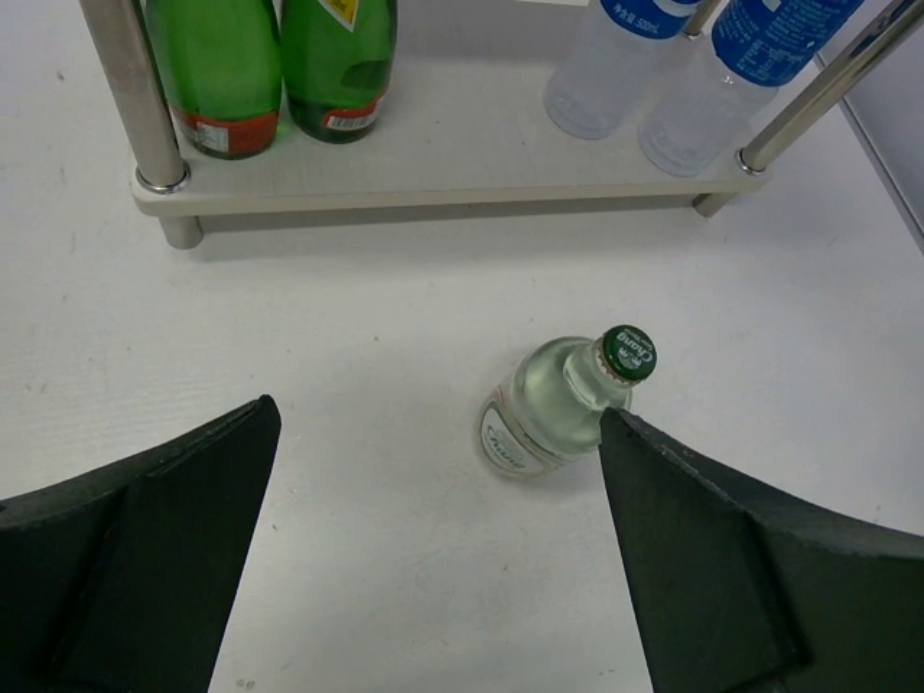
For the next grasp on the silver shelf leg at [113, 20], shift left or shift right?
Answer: Left
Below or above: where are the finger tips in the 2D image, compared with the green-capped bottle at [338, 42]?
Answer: Below
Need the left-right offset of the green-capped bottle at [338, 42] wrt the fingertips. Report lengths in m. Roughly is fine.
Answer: Left by 0.06 m
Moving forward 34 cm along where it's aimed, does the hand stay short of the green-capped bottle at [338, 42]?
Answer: No
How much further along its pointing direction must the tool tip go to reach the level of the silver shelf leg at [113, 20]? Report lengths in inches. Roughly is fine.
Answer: 7 in
